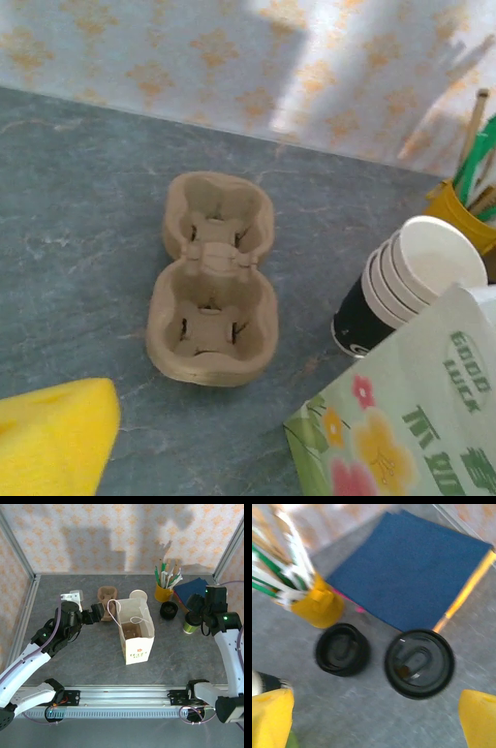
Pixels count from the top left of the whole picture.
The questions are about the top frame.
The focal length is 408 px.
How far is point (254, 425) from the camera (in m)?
0.364
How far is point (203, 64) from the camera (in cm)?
52.7
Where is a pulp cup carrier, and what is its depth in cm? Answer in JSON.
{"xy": [212, 278], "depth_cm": 36.3}
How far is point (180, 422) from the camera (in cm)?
34.3
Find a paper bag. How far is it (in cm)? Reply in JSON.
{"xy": [430, 413], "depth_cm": 20.7}
